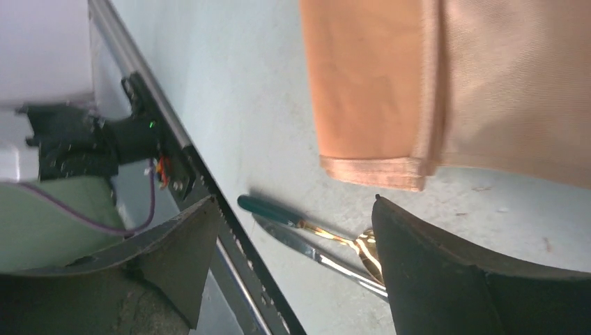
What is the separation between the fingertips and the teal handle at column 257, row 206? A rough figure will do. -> The gap is 15 cm.
